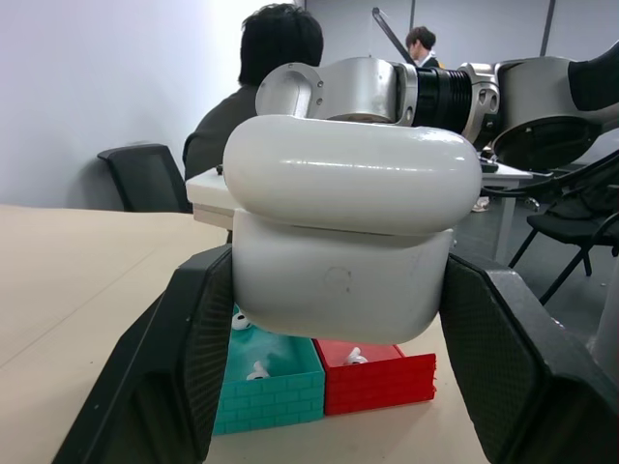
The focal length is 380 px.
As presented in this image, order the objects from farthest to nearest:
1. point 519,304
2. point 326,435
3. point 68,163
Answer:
point 68,163 > point 326,435 > point 519,304

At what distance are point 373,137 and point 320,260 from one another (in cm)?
2.9

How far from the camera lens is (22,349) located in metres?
0.34

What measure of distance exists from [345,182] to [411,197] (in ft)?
0.04

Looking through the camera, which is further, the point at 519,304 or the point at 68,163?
the point at 68,163

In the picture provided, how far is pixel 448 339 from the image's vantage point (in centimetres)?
9.0

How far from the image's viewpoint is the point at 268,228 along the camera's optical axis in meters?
0.09

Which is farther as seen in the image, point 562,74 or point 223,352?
point 562,74

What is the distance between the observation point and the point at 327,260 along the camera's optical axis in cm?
8.5

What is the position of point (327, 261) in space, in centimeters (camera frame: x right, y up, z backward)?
(0.4, -0.6, -8.5)

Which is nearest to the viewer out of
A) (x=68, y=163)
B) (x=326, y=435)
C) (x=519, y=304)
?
(x=519, y=304)

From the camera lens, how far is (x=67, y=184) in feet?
3.00

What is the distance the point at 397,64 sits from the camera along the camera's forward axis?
0.26 meters

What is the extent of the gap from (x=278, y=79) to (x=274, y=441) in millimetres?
240

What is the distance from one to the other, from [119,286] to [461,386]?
1.510 feet

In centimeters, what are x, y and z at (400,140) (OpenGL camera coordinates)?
(1.9, 2.0, -8.0)

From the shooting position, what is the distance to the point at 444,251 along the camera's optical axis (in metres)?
0.09

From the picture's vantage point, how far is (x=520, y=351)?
0.06m

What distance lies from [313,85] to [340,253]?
20.9 centimetres

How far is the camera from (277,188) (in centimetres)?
7.8

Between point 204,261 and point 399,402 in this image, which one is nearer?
point 204,261

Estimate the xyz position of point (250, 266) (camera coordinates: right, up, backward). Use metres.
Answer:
(-0.014, -0.007, -0.088)
